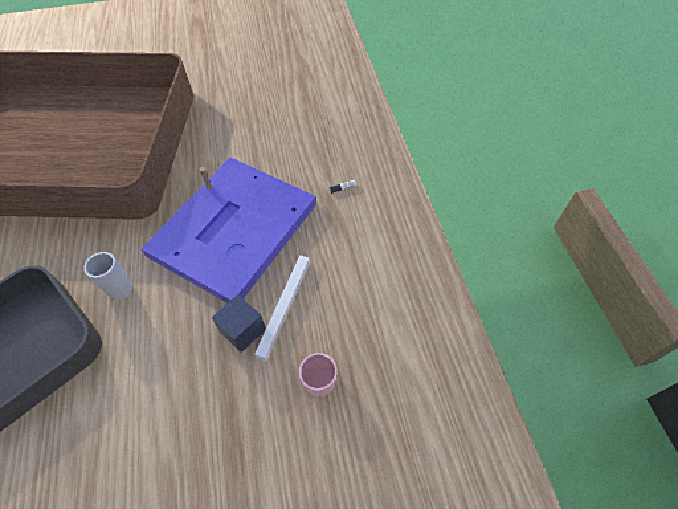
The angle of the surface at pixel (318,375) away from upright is 89°.
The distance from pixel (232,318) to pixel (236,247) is 12.8 cm.
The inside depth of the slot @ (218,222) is 0.9 cm.
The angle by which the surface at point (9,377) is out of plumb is 90°.
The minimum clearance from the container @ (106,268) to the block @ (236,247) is 4.0 cm.
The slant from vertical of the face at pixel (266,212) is 90°.
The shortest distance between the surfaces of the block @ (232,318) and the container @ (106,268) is 14.4 cm.
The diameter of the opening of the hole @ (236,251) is 2.7 cm.
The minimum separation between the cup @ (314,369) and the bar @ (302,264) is 5.1 cm.
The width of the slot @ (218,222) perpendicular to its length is 2.3 cm.
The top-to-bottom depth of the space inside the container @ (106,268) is 6.3 cm.
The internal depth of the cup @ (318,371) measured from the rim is 3.4 cm.
